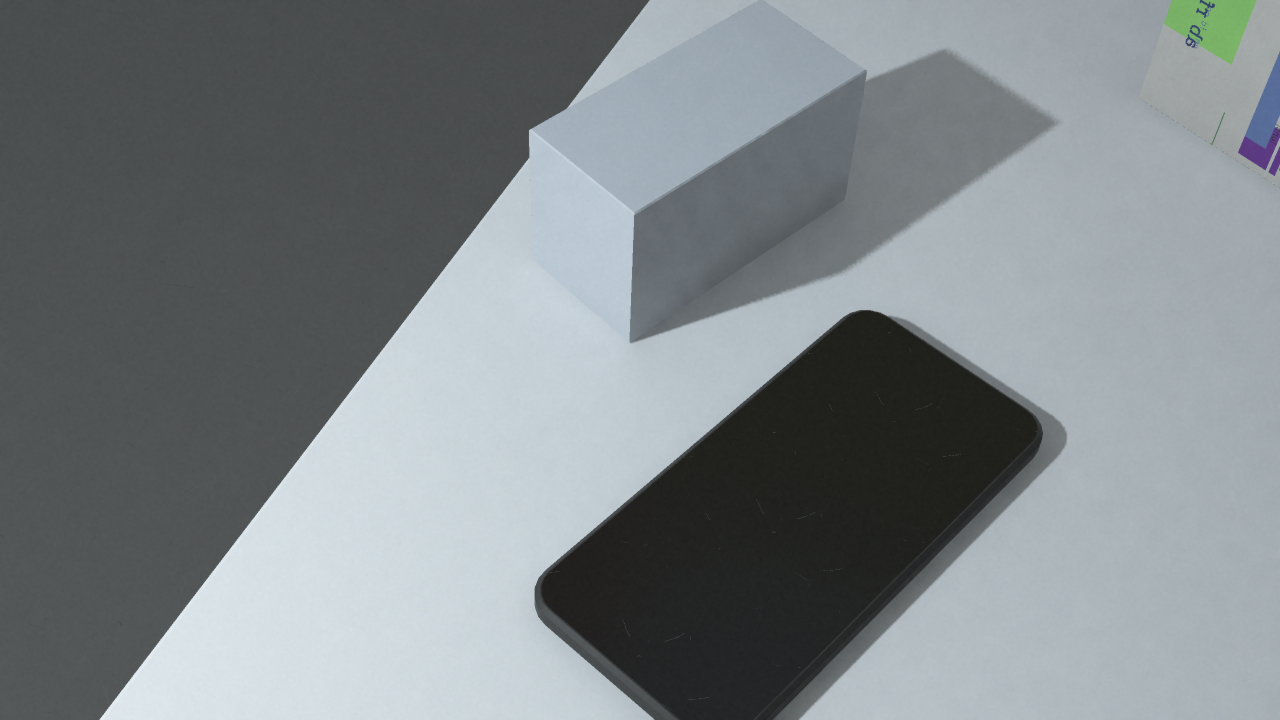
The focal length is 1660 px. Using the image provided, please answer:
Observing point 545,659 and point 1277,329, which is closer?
point 545,659

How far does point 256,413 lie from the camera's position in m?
1.448

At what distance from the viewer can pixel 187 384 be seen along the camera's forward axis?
4.811ft

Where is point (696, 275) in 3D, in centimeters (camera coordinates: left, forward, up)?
(-1.8, 53.4, 2.7)

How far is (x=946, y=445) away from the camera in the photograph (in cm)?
49.8

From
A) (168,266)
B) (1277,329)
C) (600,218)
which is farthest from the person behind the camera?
(168,266)

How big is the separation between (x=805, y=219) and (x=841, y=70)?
57 mm

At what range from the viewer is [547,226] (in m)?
0.532

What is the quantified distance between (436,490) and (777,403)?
0.350 feet

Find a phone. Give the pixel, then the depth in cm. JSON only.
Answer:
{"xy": [787, 525], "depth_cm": 47.7}

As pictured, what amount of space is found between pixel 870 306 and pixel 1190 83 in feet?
0.505

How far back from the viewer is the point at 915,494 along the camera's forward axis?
0.486 m

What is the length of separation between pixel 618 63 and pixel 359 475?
0.206 m

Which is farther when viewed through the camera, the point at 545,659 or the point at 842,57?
the point at 842,57

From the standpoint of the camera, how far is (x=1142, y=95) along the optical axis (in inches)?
24.11

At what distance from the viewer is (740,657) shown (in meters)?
0.449

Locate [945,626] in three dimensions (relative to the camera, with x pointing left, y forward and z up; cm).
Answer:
(-8.6, 46.7, -7.5)

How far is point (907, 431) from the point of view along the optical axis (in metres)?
0.501
